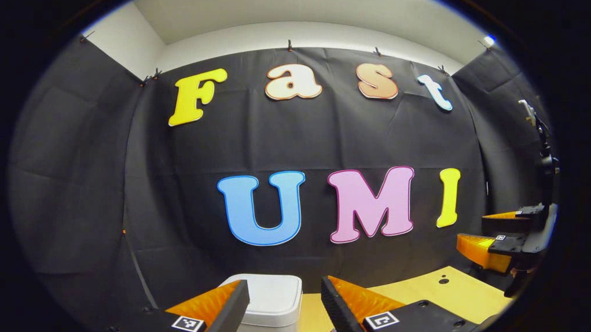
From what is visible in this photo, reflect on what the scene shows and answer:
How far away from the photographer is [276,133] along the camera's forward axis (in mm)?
703

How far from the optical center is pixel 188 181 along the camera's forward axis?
0.67 m

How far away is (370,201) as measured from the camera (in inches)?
25.57

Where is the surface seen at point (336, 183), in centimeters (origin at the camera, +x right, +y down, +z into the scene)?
(15.1, 6.9, 66.4)

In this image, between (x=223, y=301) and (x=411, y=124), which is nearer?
(x=223, y=301)

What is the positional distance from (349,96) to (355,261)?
31.04 inches

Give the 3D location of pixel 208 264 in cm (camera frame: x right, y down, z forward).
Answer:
(-38.1, 48.1, 64.0)

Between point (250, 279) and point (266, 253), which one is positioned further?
point (266, 253)

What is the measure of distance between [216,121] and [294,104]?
0.33 m

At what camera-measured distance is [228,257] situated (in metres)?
0.65

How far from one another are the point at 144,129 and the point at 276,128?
64.4 centimetres

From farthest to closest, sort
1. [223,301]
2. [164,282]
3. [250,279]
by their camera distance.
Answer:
[164,282]
[250,279]
[223,301]

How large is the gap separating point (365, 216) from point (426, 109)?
0.66 meters

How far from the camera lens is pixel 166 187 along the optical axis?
660 mm

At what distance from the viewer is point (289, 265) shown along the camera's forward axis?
641 millimetres

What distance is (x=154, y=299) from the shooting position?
451 mm

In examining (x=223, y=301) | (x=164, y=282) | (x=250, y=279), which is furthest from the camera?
(x=164, y=282)

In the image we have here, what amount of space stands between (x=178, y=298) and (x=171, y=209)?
528mm

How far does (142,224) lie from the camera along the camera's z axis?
0.56 meters

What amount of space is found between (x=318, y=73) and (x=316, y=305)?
116.5 centimetres

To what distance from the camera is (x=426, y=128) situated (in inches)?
27.03

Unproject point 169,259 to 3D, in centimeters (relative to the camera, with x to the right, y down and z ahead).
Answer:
(-57.2, 46.8, 59.3)
